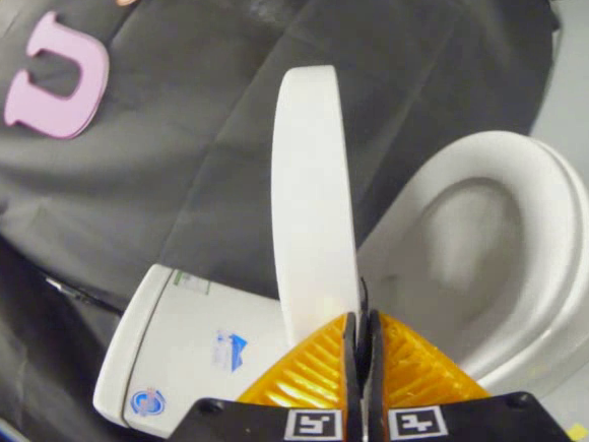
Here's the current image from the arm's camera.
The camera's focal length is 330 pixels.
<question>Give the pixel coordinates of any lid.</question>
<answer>(312, 197)</answer>
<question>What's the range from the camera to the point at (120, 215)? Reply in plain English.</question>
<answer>Roughly 682 mm.</answer>
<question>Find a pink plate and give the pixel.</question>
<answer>I can't answer that: there isn't a pink plate in the photo.</answer>
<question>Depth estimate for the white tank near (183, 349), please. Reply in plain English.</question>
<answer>Somewhere near 371 mm.</answer>
